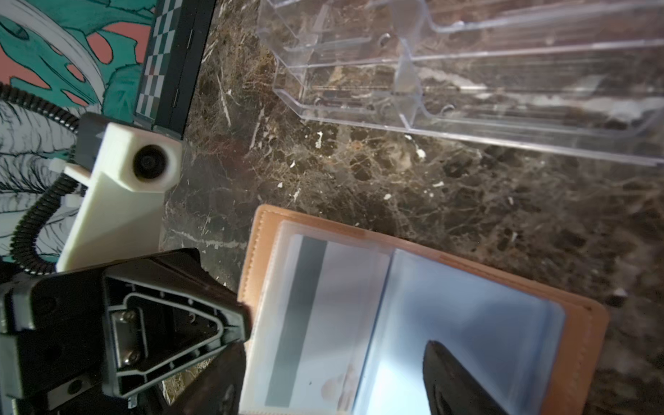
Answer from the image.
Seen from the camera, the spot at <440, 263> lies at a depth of 0.12 metres.
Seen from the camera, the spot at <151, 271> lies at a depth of 0.13 metres.
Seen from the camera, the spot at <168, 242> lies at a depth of 0.34 metres.
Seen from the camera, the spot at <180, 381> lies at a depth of 0.28 metres.
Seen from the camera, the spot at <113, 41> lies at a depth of 0.49 metres.
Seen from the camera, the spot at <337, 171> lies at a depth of 0.17 metres.
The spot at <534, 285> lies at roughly 0.10 metres from the camera.
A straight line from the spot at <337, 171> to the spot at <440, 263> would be 0.09 metres long.
